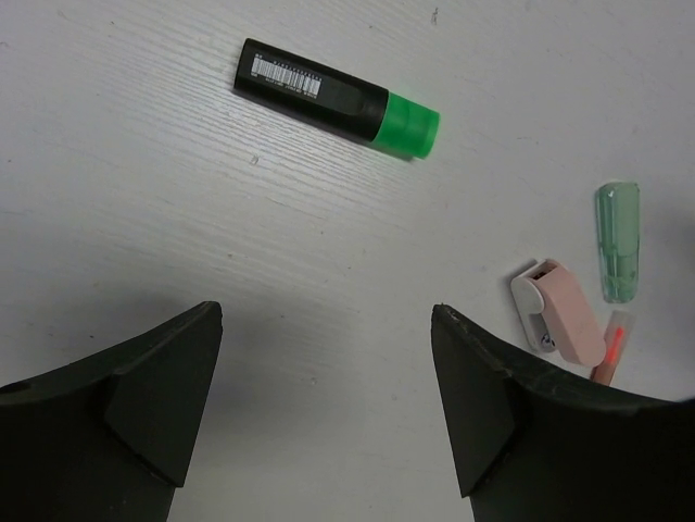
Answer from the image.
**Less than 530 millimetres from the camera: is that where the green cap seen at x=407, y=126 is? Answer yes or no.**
Yes.

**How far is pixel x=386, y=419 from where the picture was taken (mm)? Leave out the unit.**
263

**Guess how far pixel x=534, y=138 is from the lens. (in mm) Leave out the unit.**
263

